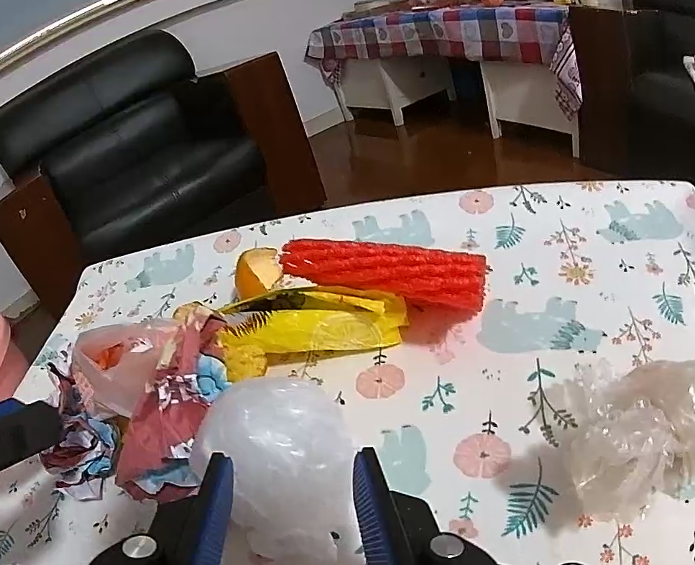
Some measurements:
Input: Which is farther away in this picture, point (522,522) or the yellow wrapper located at (318,328)?
Output: That's the yellow wrapper located at (318,328).
Input: Can you tell how far point (640,415) is from the camera?
Output: Its depth is about 11.4 centimeters.
Input: From the camera's point of view, is point (306,117) or the white plastic wad located at (282,443) farther away?
Output: Point (306,117) is further.
Input: Point (191,208) vs point (47,560): how much deeper into the scene is the first?
Output: I'd say 96.3 centimeters.
